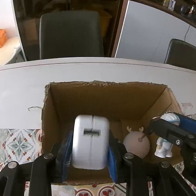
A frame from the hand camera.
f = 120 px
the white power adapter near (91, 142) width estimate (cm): 2.7
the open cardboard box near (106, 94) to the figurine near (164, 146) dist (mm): 133
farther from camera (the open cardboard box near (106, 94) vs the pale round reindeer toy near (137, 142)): pale round reindeer toy
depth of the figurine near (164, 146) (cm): 10.9
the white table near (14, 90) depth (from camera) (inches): 14.3
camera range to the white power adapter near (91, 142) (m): 0.086
